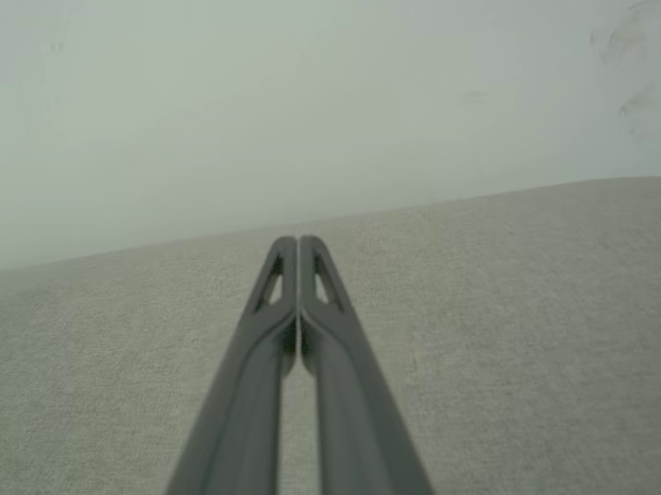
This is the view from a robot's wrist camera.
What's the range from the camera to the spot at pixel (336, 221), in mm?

473 mm

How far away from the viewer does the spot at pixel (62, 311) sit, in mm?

380 mm

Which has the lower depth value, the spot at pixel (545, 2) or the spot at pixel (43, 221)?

the spot at pixel (545, 2)

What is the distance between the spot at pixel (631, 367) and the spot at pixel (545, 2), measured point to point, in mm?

455 mm

